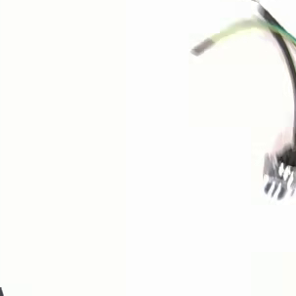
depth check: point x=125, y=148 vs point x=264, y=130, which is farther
The more distant is point x=125, y=148.

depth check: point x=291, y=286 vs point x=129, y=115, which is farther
The more distant is point x=129, y=115.

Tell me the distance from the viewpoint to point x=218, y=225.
Looks like 13.3 inches.

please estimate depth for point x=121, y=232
Roughly 14.9 inches.

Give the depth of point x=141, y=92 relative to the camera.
Point x=141, y=92 sits about 14.2 inches away.

